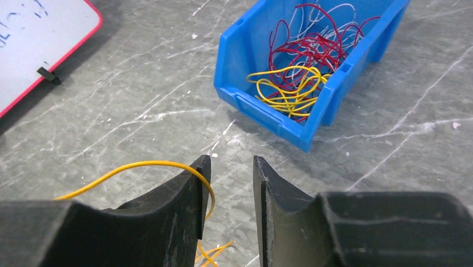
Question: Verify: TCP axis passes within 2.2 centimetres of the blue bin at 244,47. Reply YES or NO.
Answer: NO

